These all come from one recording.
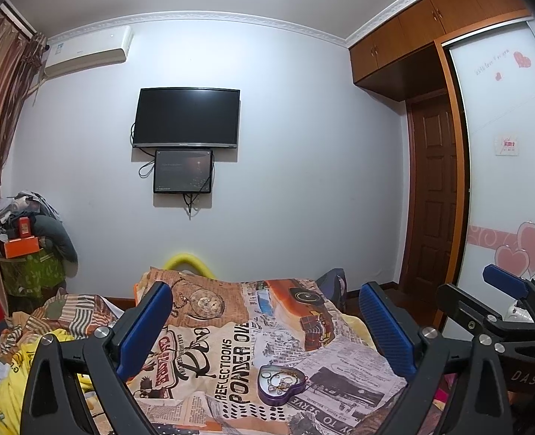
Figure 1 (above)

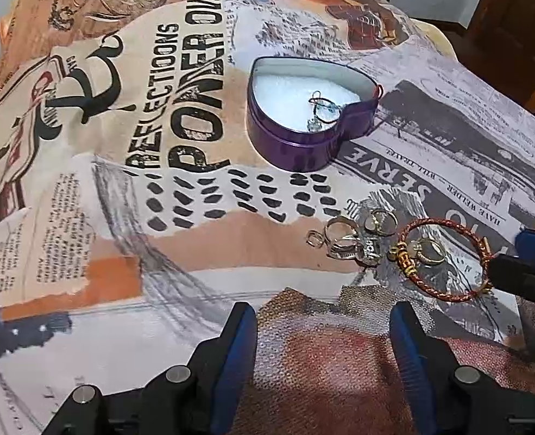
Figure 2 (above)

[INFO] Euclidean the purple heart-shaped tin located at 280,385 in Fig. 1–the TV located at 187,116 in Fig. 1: 4.9 feet
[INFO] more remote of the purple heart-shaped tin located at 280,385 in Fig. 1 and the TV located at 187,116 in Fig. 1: the TV
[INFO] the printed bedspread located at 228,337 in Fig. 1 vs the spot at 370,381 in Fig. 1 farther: the printed bedspread located at 228,337 in Fig. 1
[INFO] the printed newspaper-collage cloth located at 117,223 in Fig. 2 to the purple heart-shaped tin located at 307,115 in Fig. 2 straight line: 0.5 feet
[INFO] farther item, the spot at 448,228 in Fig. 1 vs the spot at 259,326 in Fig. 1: the spot at 448,228 in Fig. 1
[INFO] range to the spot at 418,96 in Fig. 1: 5.4 feet
